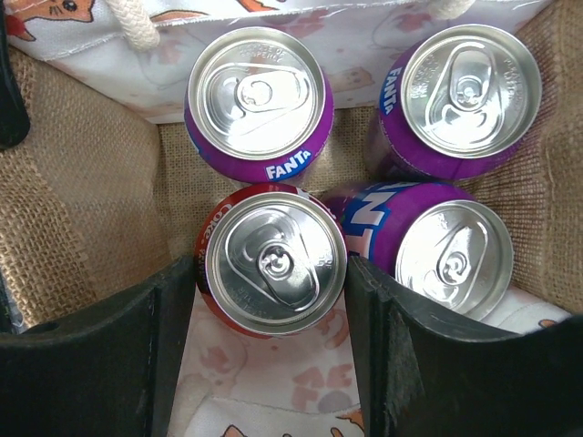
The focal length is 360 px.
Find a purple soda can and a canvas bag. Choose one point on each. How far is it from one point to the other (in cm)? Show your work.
Purple soda can: at (260, 105), depth ≈ 13.8 cm
Canvas bag: at (74, 193), depth ≈ 14.7 cm
Gap across the image ≈ 8.4 cm
Depth gap = 14.7 − 13.8 = 0.9 cm
Total distance = √(gap across the image² + depth gap²) = √(8.4² + 0.9²) = 8.4 cm
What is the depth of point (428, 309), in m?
0.088
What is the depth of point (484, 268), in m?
0.140
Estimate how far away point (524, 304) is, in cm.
13.7
